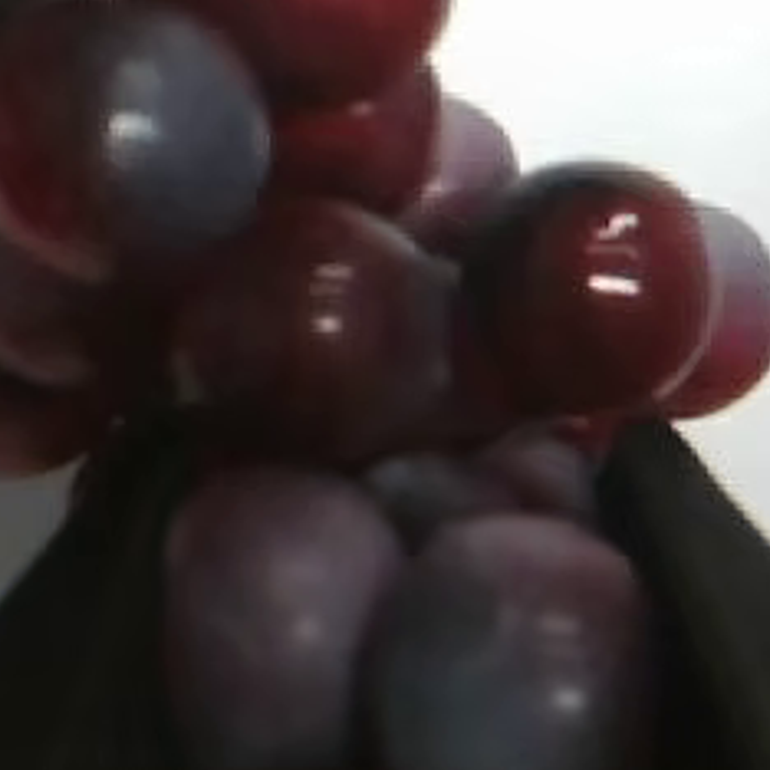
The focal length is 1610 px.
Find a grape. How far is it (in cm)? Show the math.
Location: (278, 554)
Edges: (166, 626), (366, 626)
Size in pixels = 366 - 166 = 200 px
Physical size ≈ 1.2 cm
Depth = focal length × physical size / size in pixels = 1610 × 1.2 / 200 = 9.7 cm
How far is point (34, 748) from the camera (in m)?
0.079
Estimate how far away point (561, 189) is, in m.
0.103
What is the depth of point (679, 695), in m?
0.086
